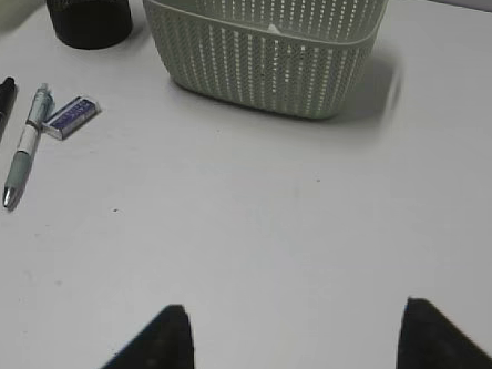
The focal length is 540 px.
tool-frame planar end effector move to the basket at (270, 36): Left by 16 mm, up by 36 mm.
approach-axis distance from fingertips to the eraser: 372 mm.
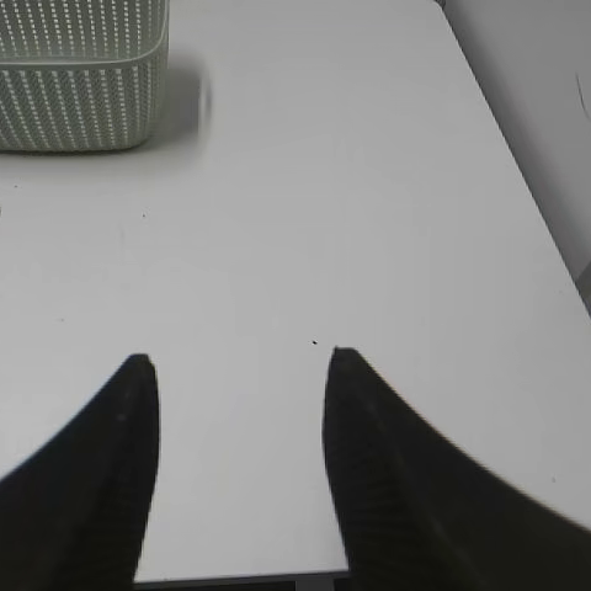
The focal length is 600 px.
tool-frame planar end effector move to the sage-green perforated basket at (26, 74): Left by 145 mm, up by 24 mm.
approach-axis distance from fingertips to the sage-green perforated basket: 345 mm.
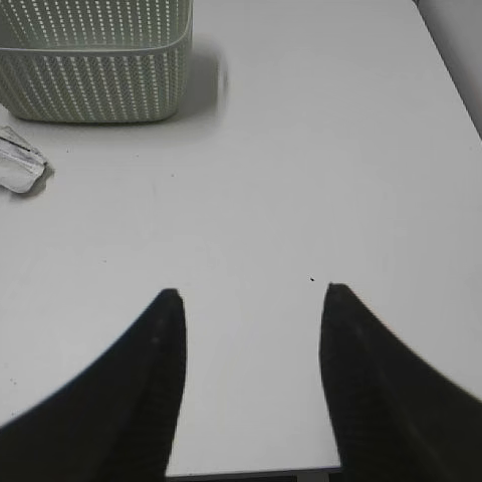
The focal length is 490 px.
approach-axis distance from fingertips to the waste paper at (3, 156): 329 mm.
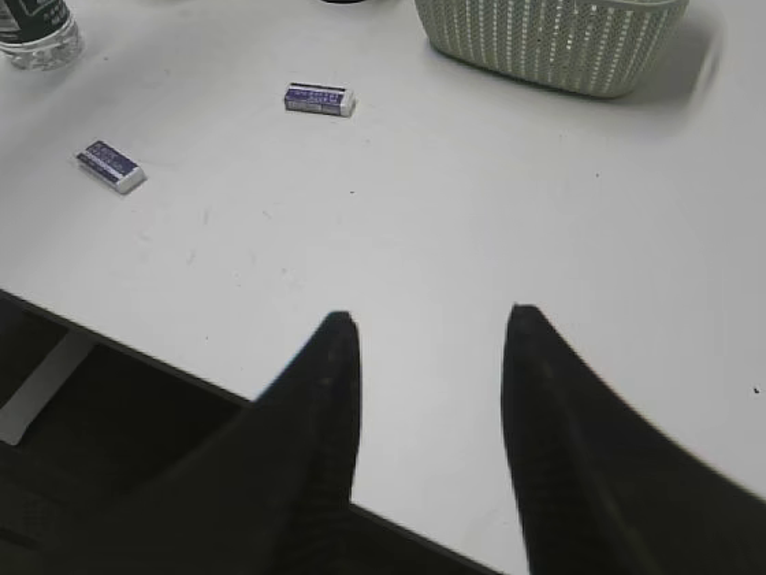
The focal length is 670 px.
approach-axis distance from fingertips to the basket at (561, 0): 347 mm.
